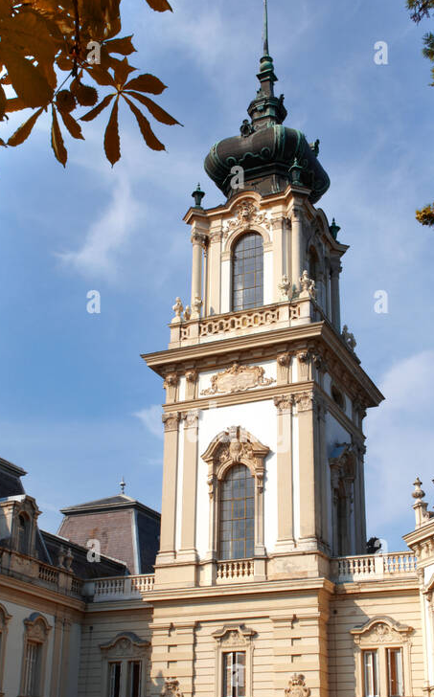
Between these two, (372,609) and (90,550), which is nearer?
(372,609)

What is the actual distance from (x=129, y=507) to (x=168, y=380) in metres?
9.36

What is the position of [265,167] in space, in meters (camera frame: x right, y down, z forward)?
(2.03, -7.35, 37.92)

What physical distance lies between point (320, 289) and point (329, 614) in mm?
13279

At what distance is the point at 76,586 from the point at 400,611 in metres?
13.0

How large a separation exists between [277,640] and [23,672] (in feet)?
30.1

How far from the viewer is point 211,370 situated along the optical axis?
33.1m

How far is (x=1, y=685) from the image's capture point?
93.7 feet

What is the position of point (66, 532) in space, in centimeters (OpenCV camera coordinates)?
(-711, 871, 4138)

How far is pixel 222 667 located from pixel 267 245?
1584cm

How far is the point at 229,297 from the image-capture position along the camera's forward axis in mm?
34567

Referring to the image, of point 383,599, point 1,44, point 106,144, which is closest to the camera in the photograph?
point 1,44

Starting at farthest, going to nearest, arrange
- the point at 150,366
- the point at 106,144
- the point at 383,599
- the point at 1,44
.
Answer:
the point at 150,366
the point at 383,599
the point at 106,144
the point at 1,44

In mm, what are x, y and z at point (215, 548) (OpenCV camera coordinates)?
(-71, 6922, 30233)

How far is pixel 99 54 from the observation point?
2.78 meters

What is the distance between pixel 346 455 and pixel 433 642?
902 cm

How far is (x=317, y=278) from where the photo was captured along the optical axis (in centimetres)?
3583

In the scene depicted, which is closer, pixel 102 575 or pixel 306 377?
pixel 306 377

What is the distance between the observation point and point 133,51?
2.83 meters

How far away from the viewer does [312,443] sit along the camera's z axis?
97.5 feet

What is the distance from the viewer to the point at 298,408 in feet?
101

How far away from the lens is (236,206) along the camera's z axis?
117 ft

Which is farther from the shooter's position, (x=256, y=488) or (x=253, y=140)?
(x=253, y=140)
